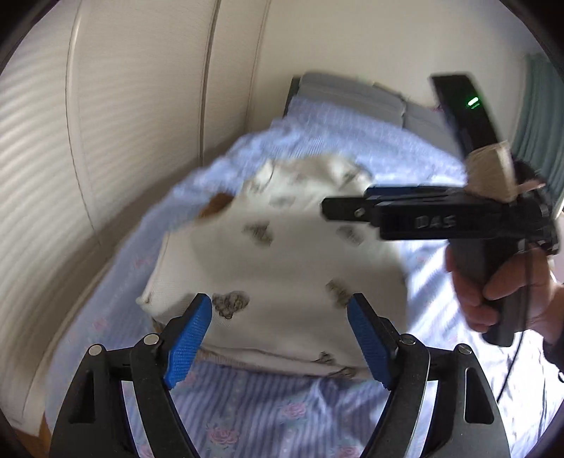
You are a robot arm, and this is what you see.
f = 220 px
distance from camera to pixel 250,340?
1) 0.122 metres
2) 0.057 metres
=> 1
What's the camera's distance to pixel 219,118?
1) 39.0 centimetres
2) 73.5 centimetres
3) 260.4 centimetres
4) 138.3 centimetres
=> 4
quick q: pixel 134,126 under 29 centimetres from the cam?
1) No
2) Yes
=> 1
